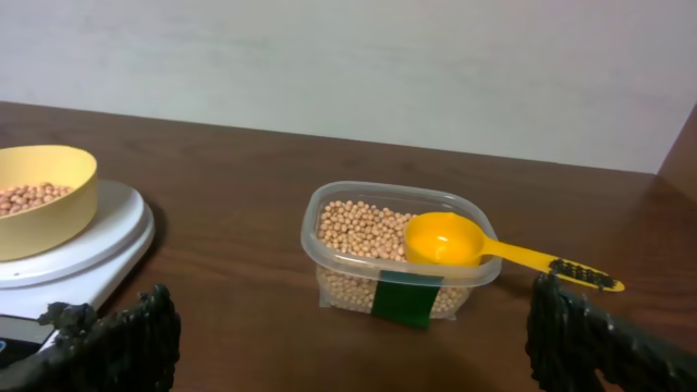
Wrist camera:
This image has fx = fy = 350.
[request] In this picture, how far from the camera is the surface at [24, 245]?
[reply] About 25.3 cm
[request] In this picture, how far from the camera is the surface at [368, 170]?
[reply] About 52.7 cm
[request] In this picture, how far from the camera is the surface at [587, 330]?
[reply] About 7.0 cm
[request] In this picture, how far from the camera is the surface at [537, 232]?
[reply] About 43.6 cm
